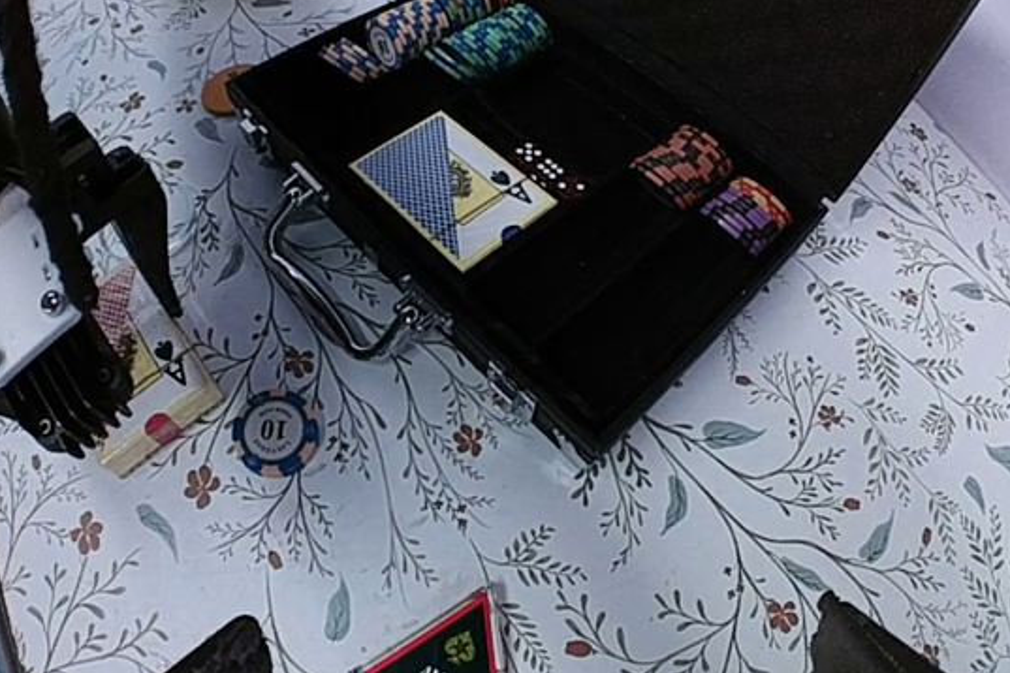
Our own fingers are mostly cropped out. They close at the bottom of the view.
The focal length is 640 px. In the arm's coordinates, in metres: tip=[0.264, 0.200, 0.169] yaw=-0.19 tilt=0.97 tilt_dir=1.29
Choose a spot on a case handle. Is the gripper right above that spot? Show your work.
Case handle: pixel (412, 320)
Where the gripper would land: (494, 659)
Error right in the image ≈ -0.037 m
Error up in the image ≈ 0.141 m
Image right, in the arm's axes = (cos(yaw), sin(yaw)) = (cos(-0.19), sin(-0.19)) = (0.982, -0.189)
Image up, in the arm's axes = (-sin(yaw), cos(yaw)) = (0.189, 0.982)
Move = error right · image right + error up · image up = -0.037 · (0.982, -0.189) + 0.141 · (0.189, 0.982) = (-0.010, 0.145) m
Target = tip + move = (0.264, 0.200) + (-0.010, 0.145) = (0.254, 0.345) m
Distance to move = √((-0.010)² + 0.145²) = 0.145 m
Lined up (within 0.02 m)? 0.145 ≥ 0.02, so no
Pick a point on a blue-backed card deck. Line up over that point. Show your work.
Blue-backed card deck: pixel (450, 185)
Where the gripper would land: (494, 659)
Error right in the image ≈ -0.025 m
Error up in the image ≈ 0.218 m
Image right, in the arm's axes = (cos(yaw), sin(yaw)) = (cos(-0.19), sin(-0.19)) = (0.982, -0.189)
Image up, in the arm's axes = (-sin(yaw), cos(yaw)) = (0.189, 0.982)
Move = error right · image right + error up · image up = -0.025 · (0.982, -0.189) + 0.218 · (0.189, 0.982) = (0.017, 0.219) m
Target = tip + move = (0.264, 0.200) + (0.017, 0.219) = (0.281, 0.419) m
Distance to move = √(0.017² + 0.219²) = 0.220 m
Lined up to begin with (within 0.02 m)? 0.220 ≥ 0.02, so no
